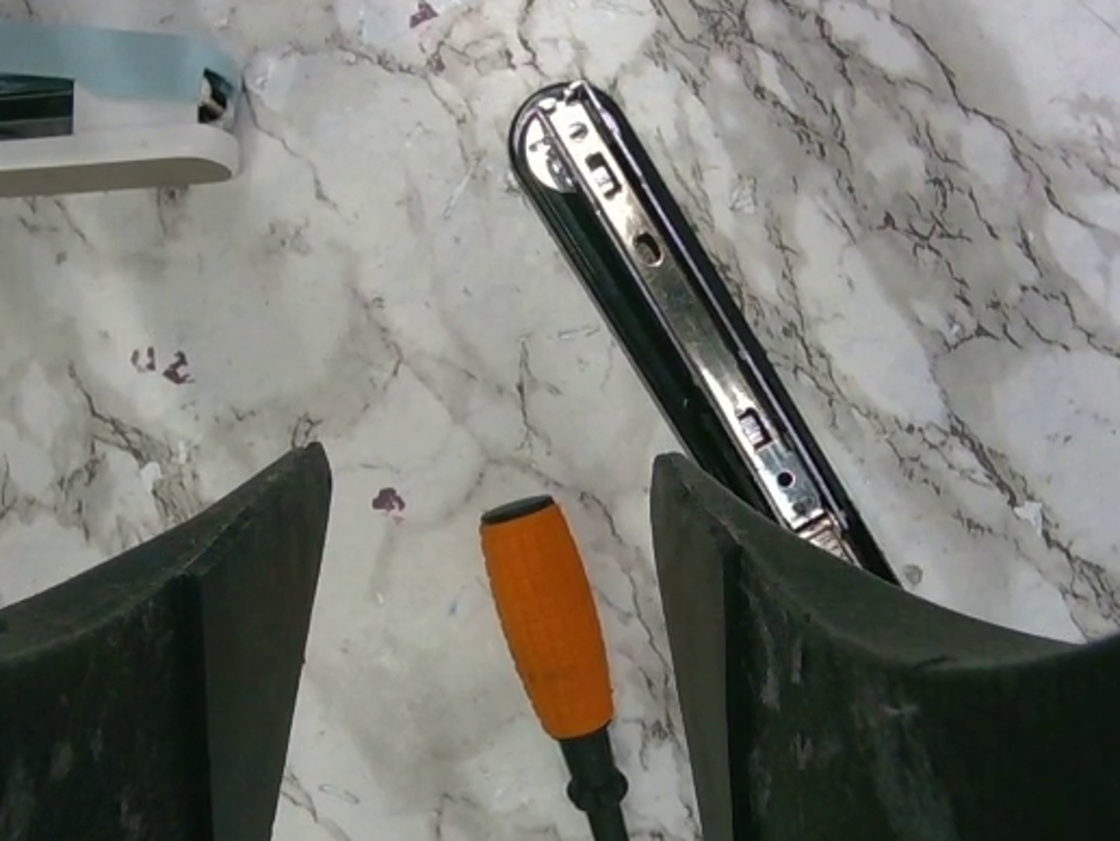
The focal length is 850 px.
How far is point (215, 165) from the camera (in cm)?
25.3
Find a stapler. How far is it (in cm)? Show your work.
Location: (31, 109)
Edges: (63, 190), (68, 26)
Size in pixels = √((68 - 63)² + (190 - 26)²) = 164 px
Actual size ≈ 5.0 cm
Distance = focal length · actual size / size in pixels = 850 · 5.0 / 164 = 25.9 cm
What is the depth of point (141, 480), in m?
0.266
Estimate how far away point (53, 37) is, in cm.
25.4
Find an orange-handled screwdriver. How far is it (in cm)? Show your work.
Location: (542, 594)
Edges: (532, 700), (607, 679)
Size in pixels = √((607 - 532)² + (700 - 679)²) = 78 px
Actual size ≈ 2.1 cm
Distance = focal length · actual size / size in pixels = 850 · 2.1 / 78 = 22.9 cm
